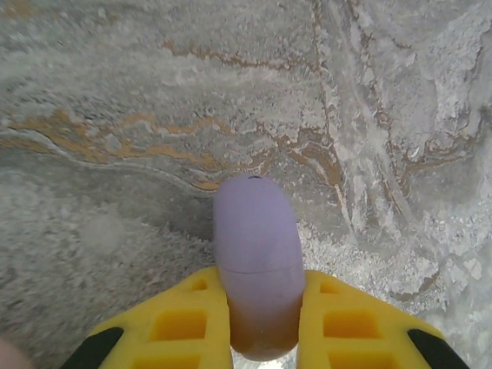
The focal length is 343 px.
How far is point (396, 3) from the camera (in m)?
0.208
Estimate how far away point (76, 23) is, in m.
0.112
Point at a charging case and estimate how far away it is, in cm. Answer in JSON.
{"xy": [255, 233], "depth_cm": 7.5}
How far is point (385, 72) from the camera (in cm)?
18.9
